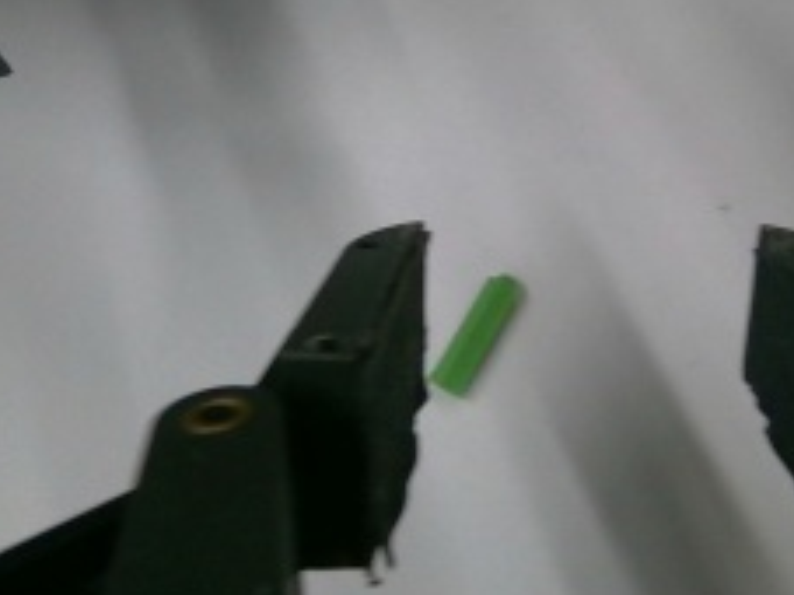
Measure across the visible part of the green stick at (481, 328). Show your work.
Actual span: about 2.5 cm
Endpoints: (446, 389), (512, 277)
Apparent span = sqrt((512 - 446)^2 + (389 - 277)^2) = 130 px
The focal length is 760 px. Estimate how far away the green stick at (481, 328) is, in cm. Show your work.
Distance = focal length * actual span / apparent span = 760 * 2.5 / 130 = 14.6 cm
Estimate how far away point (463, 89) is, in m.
0.176
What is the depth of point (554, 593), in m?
0.131
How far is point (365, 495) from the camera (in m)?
0.070
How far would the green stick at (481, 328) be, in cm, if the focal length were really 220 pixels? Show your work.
Distance = focal length * actual span / apparent span = 220 * 2.5 / 130 = 4.2 cm
